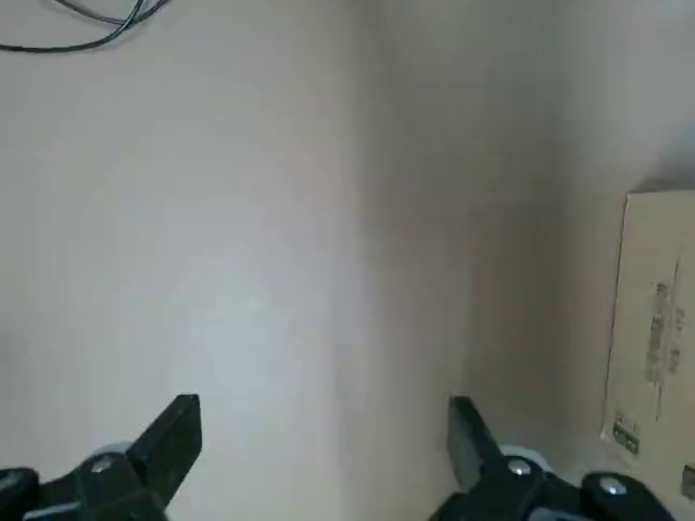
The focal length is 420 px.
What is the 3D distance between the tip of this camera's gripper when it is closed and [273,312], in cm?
39.8

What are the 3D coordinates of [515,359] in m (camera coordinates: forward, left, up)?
(0.566, -0.224, -0.126)

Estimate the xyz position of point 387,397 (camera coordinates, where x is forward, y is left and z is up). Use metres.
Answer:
(0.565, -0.051, -0.176)

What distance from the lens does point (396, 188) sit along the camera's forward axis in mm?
532

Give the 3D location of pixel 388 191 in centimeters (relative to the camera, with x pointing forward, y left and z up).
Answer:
(53.2, -4.9, 9.5)

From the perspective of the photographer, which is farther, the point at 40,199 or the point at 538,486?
the point at 40,199

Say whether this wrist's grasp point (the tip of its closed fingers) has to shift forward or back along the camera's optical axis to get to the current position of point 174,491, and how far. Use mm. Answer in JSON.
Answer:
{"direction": "back", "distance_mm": 38}

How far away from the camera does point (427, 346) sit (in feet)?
1.83

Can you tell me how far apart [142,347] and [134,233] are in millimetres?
147

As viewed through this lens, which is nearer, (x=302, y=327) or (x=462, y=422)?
(x=462, y=422)

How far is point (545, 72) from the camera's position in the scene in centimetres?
52.3

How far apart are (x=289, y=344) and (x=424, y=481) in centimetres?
27.0

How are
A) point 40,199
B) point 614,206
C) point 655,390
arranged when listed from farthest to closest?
point 614,206, point 40,199, point 655,390

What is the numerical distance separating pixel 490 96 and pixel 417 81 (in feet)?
0.31

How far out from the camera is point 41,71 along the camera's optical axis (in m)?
0.50

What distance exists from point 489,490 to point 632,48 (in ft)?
2.07

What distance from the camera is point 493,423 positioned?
576mm

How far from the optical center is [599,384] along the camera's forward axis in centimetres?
57.5

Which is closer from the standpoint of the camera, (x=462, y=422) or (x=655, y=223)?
(x=462, y=422)

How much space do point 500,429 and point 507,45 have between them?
1.649ft

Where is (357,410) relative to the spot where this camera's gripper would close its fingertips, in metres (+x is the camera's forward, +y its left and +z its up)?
(0.409, -0.020, -0.143)

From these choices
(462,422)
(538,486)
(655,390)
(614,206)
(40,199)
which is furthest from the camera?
(614,206)

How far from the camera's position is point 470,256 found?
54.7 centimetres

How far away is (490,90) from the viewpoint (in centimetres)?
52.3

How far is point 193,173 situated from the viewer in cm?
51.9

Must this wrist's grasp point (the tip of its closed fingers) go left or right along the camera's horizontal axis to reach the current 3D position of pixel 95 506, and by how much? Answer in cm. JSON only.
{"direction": "left", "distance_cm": 4.0}

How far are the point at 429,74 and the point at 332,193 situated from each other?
0.19 meters
